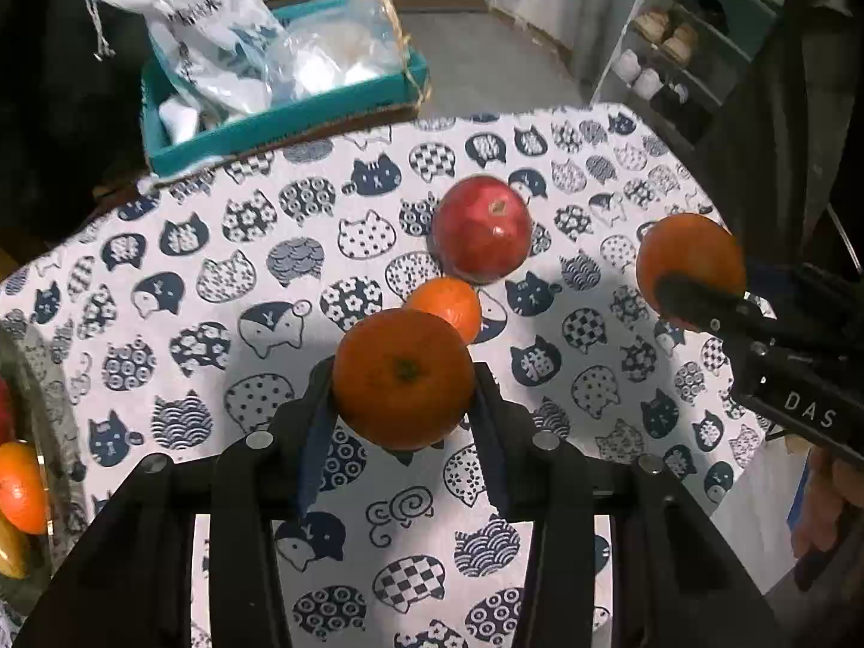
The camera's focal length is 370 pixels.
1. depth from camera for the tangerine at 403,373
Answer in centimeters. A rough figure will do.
9 centimeters.
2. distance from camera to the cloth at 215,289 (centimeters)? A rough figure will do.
22 centimeters.
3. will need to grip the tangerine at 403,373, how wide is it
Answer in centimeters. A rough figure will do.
4 centimeters.
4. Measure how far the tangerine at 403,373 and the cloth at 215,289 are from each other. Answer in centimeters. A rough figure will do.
18 centimeters.
